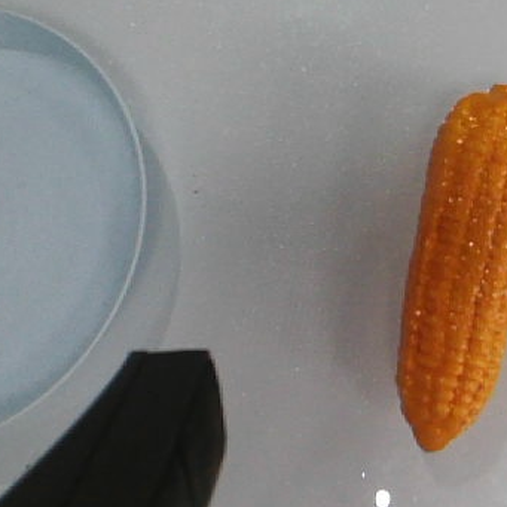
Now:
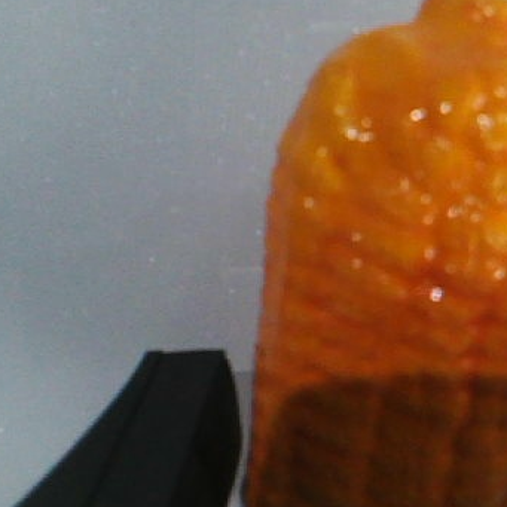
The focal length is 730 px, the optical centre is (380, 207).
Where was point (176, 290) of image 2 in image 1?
[376, 214]
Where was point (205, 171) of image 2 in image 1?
[394, 166]
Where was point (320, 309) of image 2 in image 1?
[454, 171]
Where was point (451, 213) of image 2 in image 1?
[498, 139]
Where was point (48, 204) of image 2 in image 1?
[328, 175]
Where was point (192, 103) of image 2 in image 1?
[392, 139]
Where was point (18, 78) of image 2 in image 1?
[326, 126]
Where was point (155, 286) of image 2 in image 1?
[367, 212]
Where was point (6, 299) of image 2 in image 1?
[304, 214]
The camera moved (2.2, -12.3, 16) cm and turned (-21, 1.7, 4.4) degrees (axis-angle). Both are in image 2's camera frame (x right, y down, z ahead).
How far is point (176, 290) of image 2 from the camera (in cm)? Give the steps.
Match in image 1: (376, 214)
Lens distortion: small
Corrected for the turn = (376, 214) rotated by (21, -1.7, -4.4) degrees = (343, -64)
Parallax in y = -64 − 290 = -354 px
Pixels from centre = -64 − 207 = -271 px
Depth = (focal length × move down − pixels from centre × move ahead) / parallax = (730 × (-12.3) − (-271) × 16) / (-354) = (-8979 − (-4336)) / (-354) = -4643 / (-354) = 13.1 cm
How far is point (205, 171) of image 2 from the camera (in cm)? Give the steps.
Match in image 1: (394, 166)
Lens distortion: small
Corrected for the turn = (394, 166) rotated by (21, -1.7, -4.4) degrees = (358, -121)
Parallax in y = -121 − 171 = -292 px
Pixels from centre = -121 − 207 = -328 px
Depth = (focal length × move down − pixels from centre × move ahead) / parallax = (730 × (-12.3) − (-328) × 16) / (-292) = (-8979 − (-5248)) / (-292) = -3731 / (-292) = 12.8 cm
